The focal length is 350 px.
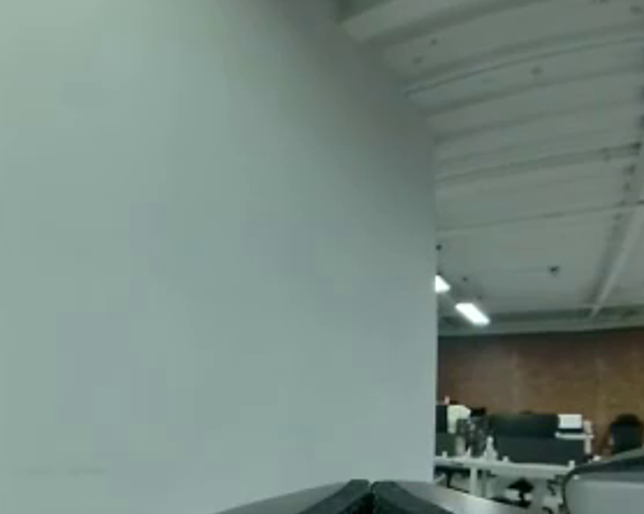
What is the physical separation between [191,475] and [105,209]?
1.406 feet

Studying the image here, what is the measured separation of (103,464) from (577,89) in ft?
7.12

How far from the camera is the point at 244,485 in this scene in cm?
56.6

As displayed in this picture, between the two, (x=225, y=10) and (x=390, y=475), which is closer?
(x=225, y=10)

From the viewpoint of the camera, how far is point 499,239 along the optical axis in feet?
9.92

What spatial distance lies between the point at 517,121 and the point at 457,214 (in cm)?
107.1

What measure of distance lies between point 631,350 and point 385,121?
5077 mm

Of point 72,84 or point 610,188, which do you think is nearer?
point 72,84

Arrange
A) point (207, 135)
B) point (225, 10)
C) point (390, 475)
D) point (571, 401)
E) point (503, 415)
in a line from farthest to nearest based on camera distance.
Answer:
point (571, 401)
point (503, 415)
point (390, 475)
point (225, 10)
point (207, 135)

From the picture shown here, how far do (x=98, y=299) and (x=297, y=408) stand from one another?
46.4 centimetres

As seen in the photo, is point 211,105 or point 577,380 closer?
point 211,105

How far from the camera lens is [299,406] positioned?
0.73 meters

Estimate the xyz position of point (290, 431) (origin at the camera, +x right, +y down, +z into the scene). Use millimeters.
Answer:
(-73, 370, 692)

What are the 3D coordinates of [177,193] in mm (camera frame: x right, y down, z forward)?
(-242, -110, 583)

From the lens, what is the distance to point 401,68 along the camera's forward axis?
1554 millimetres

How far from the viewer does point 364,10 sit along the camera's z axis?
1144mm

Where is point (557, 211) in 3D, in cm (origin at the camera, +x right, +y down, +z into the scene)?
(183.8, -41.3, 246.0)

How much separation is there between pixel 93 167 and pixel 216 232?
9.14 inches

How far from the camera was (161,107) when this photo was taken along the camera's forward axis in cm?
57.7

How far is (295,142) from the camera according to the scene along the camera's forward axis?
876 mm

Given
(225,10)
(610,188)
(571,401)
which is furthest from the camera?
(571,401)

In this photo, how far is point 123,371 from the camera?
0.45 m

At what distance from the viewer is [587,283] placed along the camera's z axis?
3.75 m
